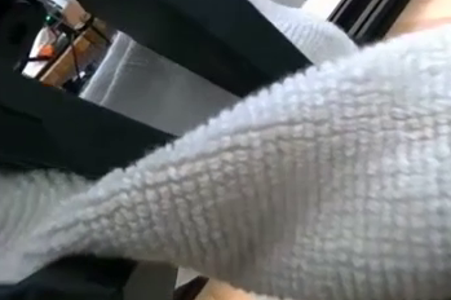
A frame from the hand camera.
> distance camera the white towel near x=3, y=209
2.6in.
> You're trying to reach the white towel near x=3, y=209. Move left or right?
Left.
